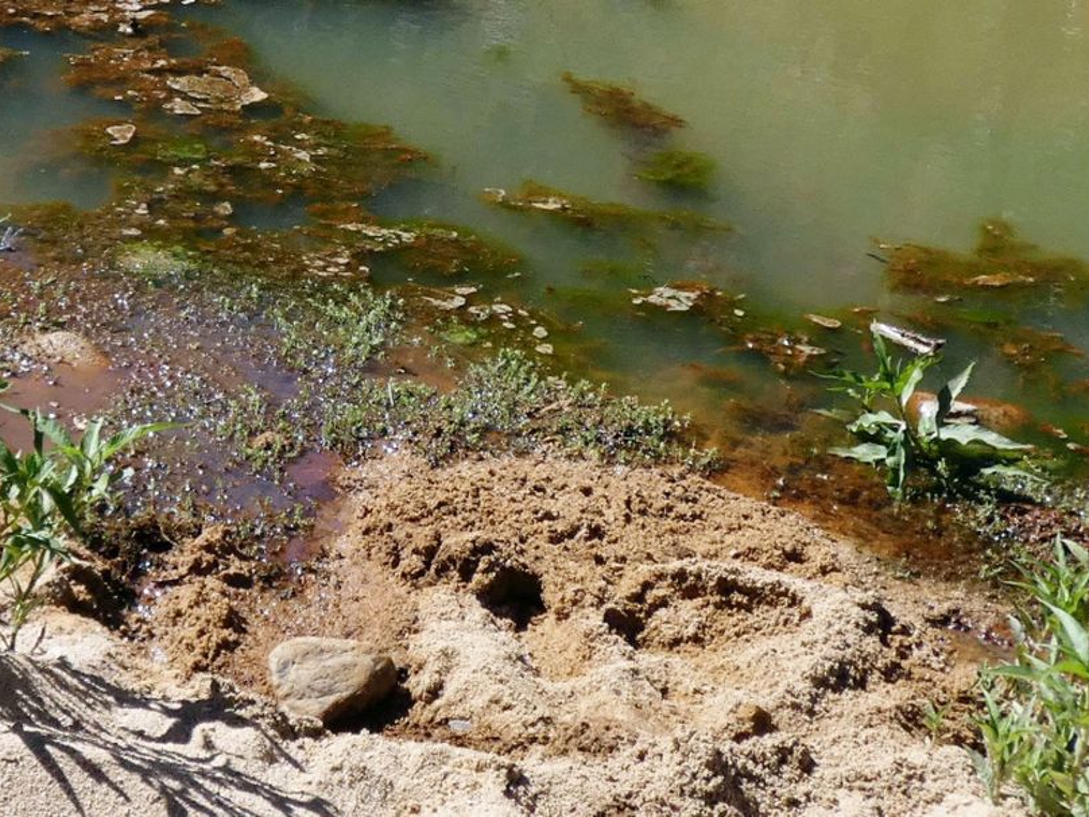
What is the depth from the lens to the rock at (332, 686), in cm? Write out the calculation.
Edge pixels: (268, 680), (397, 680)
Physical size parallel to the image plane ≈ 30.4 cm
Size in pixels = 397 − 268 = 129 px
Focal length ≈ 1310 px
Distance = focal length × physical size ÷ size in pixels = 1310 × 30.4 ÷ 129 = 308.7 cm
